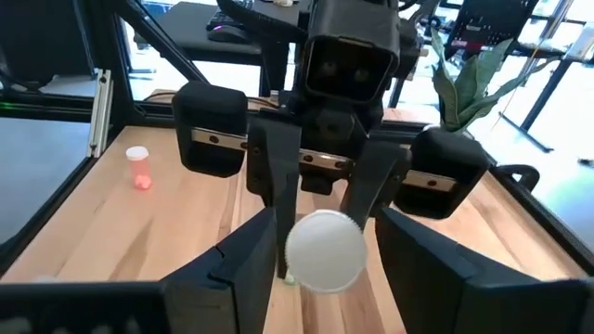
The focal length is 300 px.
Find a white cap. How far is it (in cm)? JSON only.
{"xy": [327, 247], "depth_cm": 9.7}
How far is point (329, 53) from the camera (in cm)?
16.5
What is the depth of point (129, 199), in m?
0.423
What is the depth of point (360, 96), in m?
0.183
